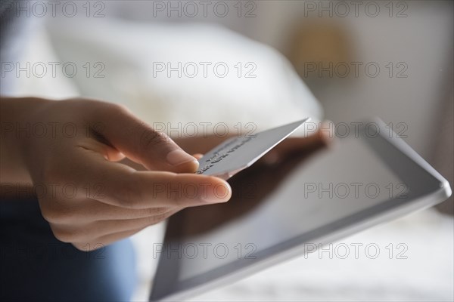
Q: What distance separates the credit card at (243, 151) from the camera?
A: 35.8 cm
